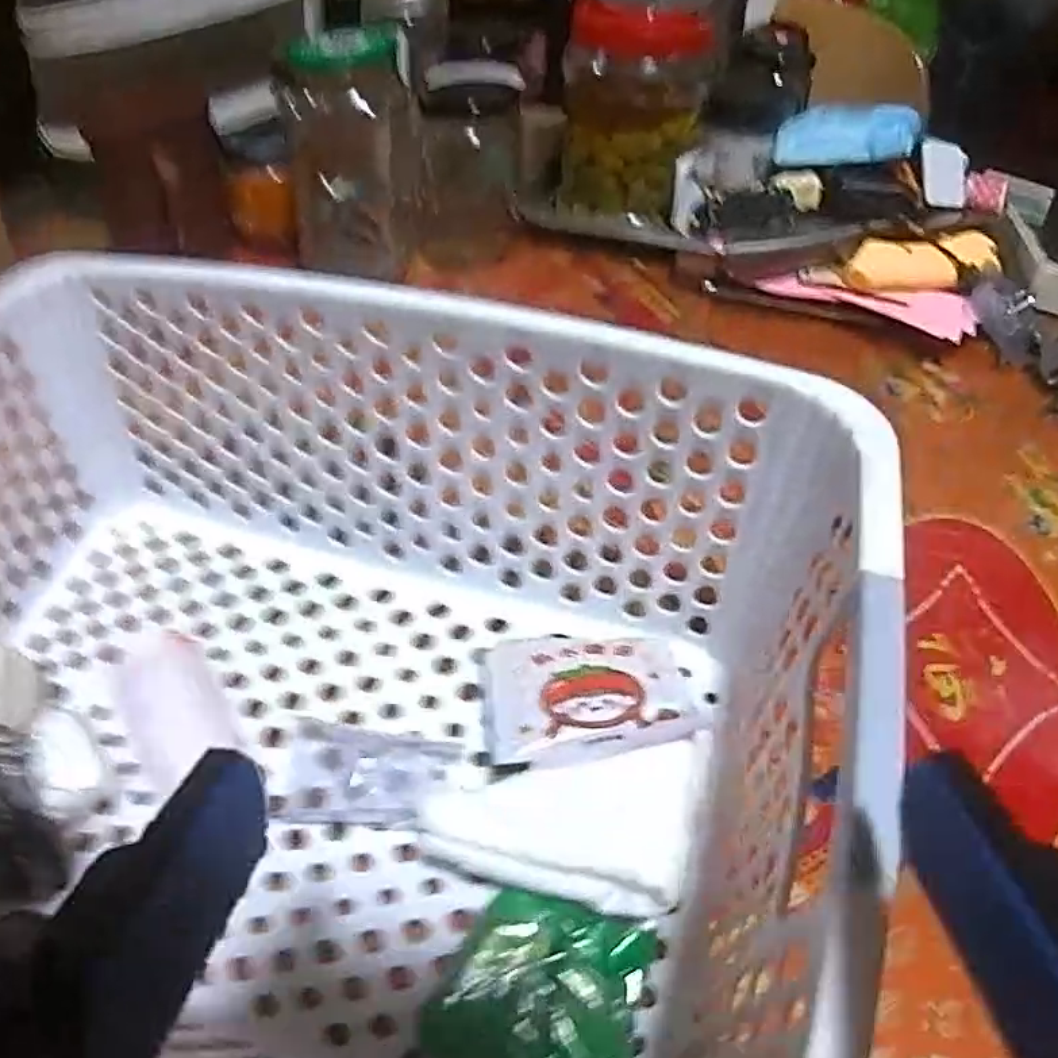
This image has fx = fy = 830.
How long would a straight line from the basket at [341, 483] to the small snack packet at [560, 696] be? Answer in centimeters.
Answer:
11 cm
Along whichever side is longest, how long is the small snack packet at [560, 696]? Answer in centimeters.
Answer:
6 cm
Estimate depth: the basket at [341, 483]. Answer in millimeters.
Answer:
290 mm
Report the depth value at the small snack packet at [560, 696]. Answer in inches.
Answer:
10 in
